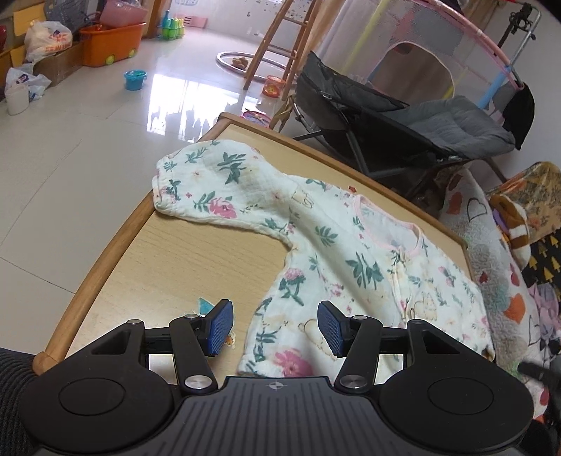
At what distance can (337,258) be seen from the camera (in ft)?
0.771

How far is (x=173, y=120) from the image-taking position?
113.2cm

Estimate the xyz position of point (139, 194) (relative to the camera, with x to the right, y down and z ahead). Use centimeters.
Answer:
(-47.6, -17.0, 81.0)

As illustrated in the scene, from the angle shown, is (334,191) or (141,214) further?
(334,191)

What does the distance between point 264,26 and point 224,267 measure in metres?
4.135

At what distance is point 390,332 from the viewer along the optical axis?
9.4 cm

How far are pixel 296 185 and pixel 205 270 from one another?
4.65 inches

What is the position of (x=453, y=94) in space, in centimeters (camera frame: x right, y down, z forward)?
(88.0, -73.8, 92.9)

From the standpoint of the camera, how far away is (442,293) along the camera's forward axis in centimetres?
30.0

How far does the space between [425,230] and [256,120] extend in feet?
3.455

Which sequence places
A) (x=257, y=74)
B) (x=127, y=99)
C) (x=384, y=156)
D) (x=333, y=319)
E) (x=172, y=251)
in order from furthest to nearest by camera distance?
(x=257, y=74), (x=127, y=99), (x=384, y=156), (x=172, y=251), (x=333, y=319)

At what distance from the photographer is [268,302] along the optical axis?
196mm

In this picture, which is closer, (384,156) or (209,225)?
(209,225)

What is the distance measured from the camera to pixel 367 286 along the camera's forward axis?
22.2 cm

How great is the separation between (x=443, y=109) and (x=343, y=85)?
0.478 m

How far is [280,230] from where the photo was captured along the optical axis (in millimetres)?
249

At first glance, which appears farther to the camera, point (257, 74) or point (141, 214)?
point (257, 74)

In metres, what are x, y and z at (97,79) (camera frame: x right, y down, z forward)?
(-1.169, -1.067, 1.156)

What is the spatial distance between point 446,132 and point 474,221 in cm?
38.5

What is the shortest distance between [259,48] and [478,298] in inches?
76.50

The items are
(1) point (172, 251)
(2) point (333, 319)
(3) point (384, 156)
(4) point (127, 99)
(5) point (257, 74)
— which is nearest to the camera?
(2) point (333, 319)

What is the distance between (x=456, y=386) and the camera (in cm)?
5.0

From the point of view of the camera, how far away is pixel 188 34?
7.949 ft
